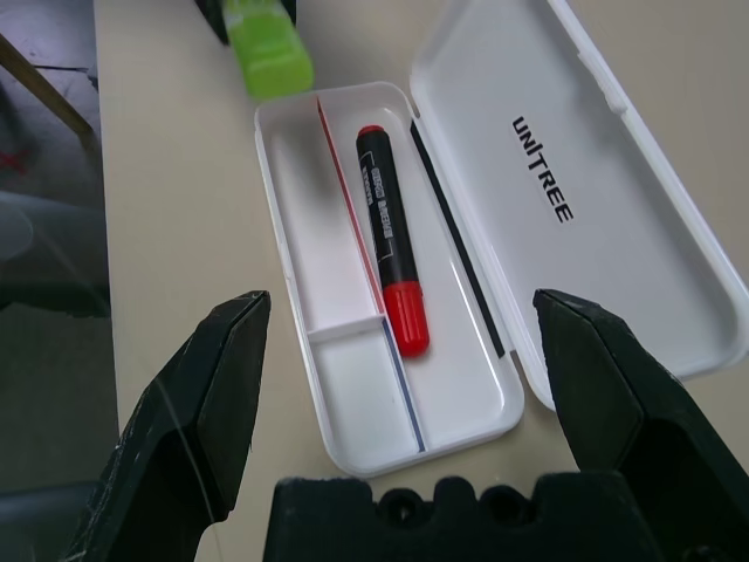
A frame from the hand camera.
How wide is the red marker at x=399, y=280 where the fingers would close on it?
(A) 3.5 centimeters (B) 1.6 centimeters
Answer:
B
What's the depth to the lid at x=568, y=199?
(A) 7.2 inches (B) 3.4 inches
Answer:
A
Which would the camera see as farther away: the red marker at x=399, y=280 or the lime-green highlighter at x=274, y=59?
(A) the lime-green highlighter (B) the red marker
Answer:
B
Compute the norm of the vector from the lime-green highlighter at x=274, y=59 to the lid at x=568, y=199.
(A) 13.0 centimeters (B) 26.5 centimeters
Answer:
A
